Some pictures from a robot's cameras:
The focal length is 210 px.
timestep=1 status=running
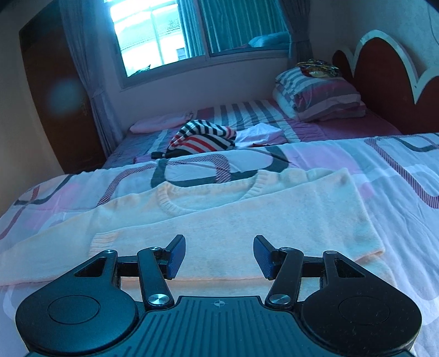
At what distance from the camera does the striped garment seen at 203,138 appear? Somewhere near 2.7 feet.
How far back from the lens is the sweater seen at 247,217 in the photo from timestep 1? That's 0.8 feet.
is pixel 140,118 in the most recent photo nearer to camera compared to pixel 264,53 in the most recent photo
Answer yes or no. No.
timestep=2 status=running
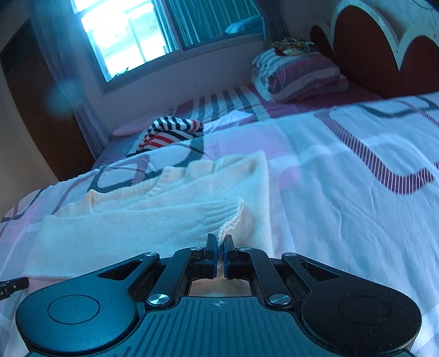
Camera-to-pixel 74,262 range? Close to 0.7 feet.
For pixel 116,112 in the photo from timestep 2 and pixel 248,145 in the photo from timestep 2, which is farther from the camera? It would be pixel 116,112 in the photo from timestep 2.
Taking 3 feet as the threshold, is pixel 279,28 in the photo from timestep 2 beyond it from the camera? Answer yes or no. Yes.
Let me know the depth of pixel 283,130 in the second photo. Depth: 1.0 feet.
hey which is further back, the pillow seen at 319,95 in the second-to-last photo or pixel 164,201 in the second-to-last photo It would be the pillow seen at 319,95 in the second-to-last photo.
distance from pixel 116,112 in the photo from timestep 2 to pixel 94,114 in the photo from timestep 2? Estimated: 0.8 feet.
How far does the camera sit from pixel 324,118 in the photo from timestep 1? Roughly 3.7 feet.
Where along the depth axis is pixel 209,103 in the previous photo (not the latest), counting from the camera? 5.8 feet.
